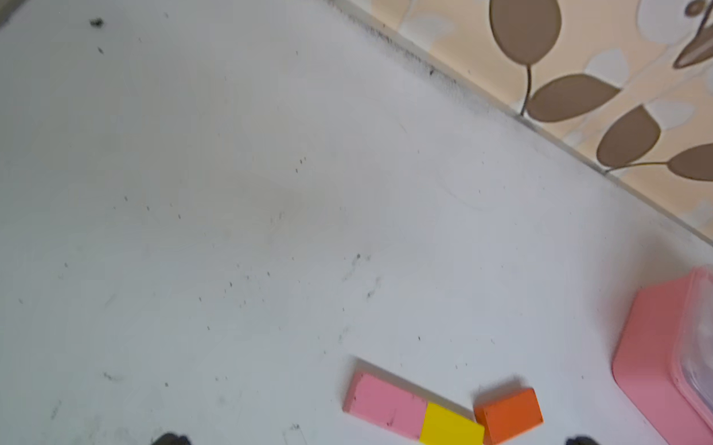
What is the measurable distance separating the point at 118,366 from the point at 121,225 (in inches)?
3.44

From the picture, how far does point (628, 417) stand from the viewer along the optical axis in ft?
1.25

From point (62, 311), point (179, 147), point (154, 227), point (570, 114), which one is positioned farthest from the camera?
point (570, 114)

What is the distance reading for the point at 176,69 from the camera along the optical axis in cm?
32.9

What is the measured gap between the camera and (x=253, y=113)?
1.118 feet

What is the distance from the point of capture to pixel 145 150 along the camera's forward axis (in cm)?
29.8

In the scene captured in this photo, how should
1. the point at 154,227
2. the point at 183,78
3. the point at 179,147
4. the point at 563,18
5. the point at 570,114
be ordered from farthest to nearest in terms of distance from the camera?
the point at 570,114, the point at 563,18, the point at 183,78, the point at 179,147, the point at 154,227

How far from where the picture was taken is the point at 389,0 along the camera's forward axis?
1.422 feet

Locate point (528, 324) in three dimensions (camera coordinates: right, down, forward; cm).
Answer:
(17.2, 9.6, 37.1)

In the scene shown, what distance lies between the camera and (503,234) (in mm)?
401

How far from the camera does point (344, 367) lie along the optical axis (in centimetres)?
29.3

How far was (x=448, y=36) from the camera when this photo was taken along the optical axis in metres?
0.45

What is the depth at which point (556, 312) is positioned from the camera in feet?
1.28

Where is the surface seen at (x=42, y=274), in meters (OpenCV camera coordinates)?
(-0.193, 0.031, 0.248)

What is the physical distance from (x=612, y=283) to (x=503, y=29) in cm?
30.4

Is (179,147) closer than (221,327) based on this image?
No

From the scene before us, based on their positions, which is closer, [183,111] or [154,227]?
[154,227]

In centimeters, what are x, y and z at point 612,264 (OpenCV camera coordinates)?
(31.4, 4.9, 44.9)

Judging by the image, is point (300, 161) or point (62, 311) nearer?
point (62, 311)

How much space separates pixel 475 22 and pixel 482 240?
22.8 centimetres

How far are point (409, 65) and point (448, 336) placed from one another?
0.28 meters

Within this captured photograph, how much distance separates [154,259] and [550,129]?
0.48m

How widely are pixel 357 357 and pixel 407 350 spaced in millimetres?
46
